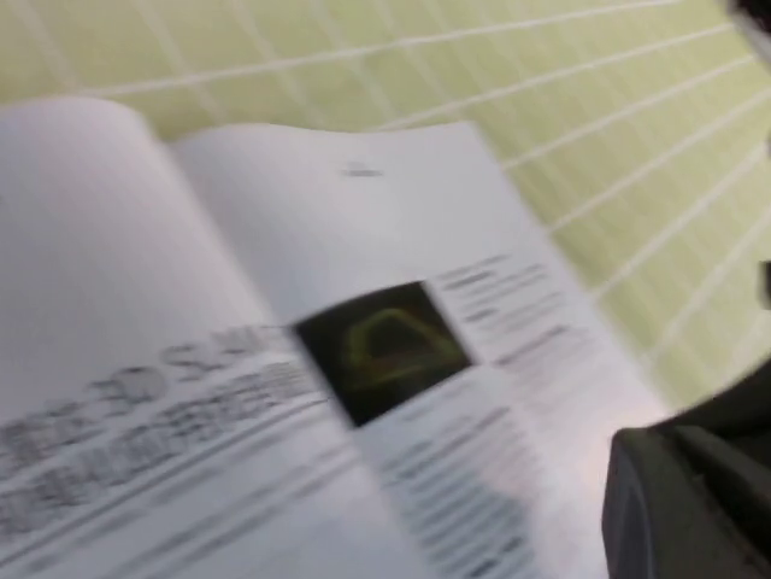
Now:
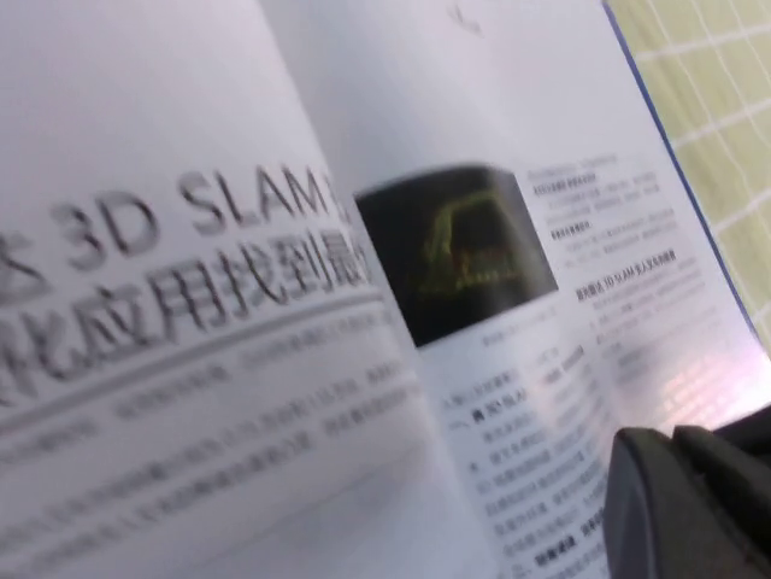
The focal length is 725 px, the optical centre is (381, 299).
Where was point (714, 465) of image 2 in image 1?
on the gripper
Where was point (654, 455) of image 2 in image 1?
on the gripper
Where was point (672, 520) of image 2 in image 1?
on the gripper
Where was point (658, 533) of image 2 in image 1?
on the gripper
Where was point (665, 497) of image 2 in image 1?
on the gripper
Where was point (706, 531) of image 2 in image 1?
on the gripper
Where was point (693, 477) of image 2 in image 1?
on the gripper
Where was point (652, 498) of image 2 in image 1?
on the gripper
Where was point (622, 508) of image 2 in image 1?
on the gripper
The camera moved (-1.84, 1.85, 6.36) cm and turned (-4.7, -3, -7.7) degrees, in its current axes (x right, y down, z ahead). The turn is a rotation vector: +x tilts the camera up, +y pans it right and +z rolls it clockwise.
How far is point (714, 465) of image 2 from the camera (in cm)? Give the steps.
In image 1: it moves with the camera, so can't triangulate
Depth by eye ~ 9.7 cm
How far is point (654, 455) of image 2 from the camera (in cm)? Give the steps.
In image 1: it moves with the camera, so can't triangulate
Depth by eye ~ 9.9 cm
